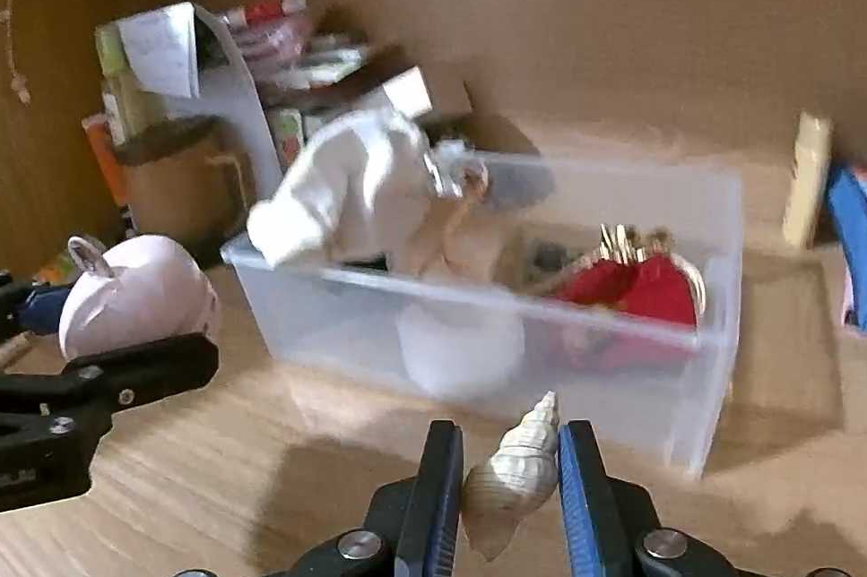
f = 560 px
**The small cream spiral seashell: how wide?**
Around 0.016m across.

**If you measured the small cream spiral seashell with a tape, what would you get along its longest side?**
0.033m.

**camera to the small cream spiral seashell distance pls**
Around 0.119m.

